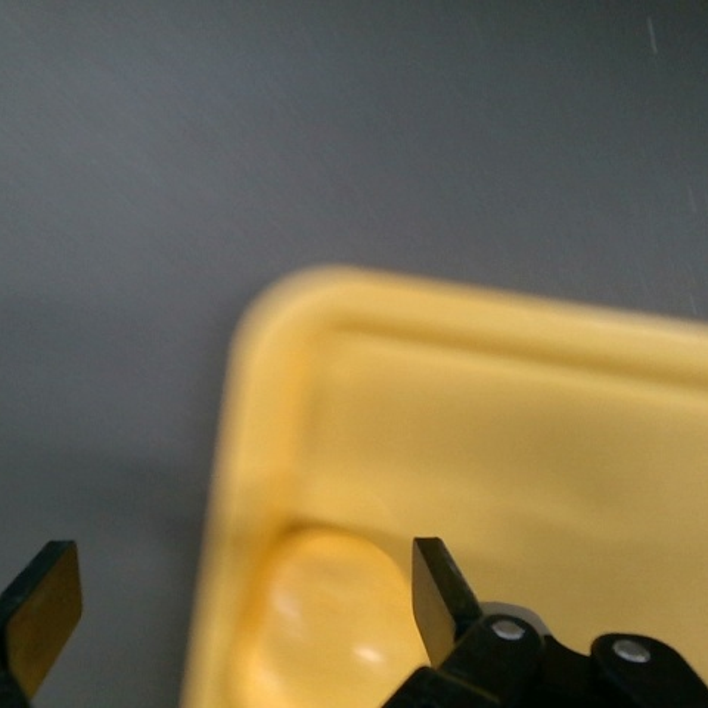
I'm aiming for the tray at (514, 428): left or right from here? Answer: Right.
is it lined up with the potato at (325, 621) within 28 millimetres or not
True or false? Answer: False.
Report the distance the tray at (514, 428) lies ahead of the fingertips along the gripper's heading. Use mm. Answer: Around 59 millimetres.
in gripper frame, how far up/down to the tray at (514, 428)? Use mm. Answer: 31 millimetres up.
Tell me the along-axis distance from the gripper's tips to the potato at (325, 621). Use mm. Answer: Around 34 millimetres.
